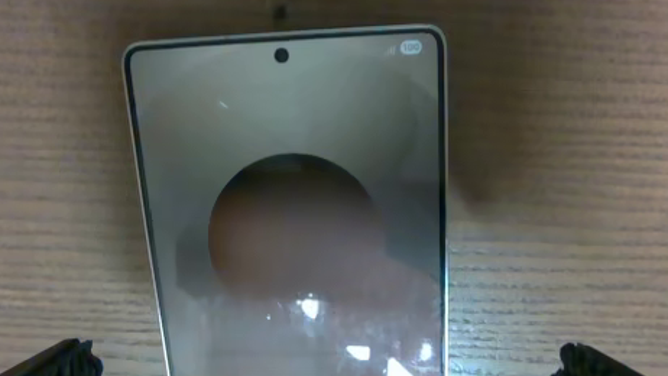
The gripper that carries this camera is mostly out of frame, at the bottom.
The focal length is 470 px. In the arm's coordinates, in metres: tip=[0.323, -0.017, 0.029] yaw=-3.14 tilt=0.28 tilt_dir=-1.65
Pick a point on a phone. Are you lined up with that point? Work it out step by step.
Phone: at (294, 249)
Where the gripper would land: (332, 308)
Offset right in the image ≈ -0.011 m
Offset up in the image ≈ 0.016 m
Image right, in the arm's axes = (cos(yaw), sin(yaw)) = (cos(-3.14), sin(-3.14)) = (-1.000, -0.002)
Image up, in the arm's axes = (-sin(yaw), cos(yaw)) = (0.002, -1.000)
Move = offset right × image right + offset up × image up = -0.011 × (-1.000, -0.002) + 0.016 × (0.002, -1.000) = (0.011, -0.016) m
Target = tip + move = (0.323, -0.017) + (0.011, -0.016) = (0.334, -0.033) m
Length of the move = √(0.011² + (-0.016)²) = 0.019 m
Lined up (within 0.02 m)? 0.019 < 0.02, so yes
